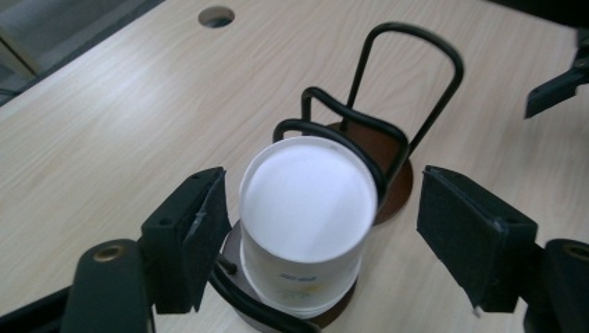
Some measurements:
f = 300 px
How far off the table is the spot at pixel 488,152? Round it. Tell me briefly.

Its height is 0cm.

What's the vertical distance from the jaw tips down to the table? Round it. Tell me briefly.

I'd estimate 15cm.

